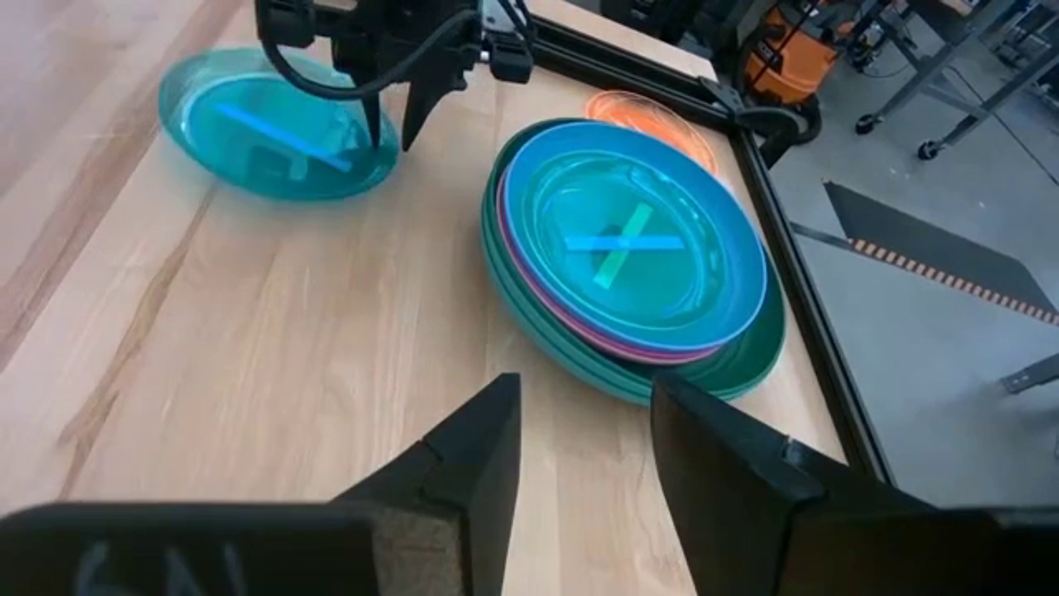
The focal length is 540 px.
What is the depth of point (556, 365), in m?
0.370
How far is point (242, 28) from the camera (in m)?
0.442
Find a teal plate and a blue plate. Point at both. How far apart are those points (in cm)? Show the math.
Teal plate: at (282, 141), depth ≈ 37.6 cm
Blue plate: at (637, 245), depth ≈ 39.1 cm
Difference across the image ≈ 26.2 cm
Depth difference = 39.1 - 37.6 = 1.5 cm
Total distance = sqrt(difference across the image^2 + depth difference^2) = sqrt(26.2^2 + 1.5^2) = 26.2 cm
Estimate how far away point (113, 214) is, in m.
0.311
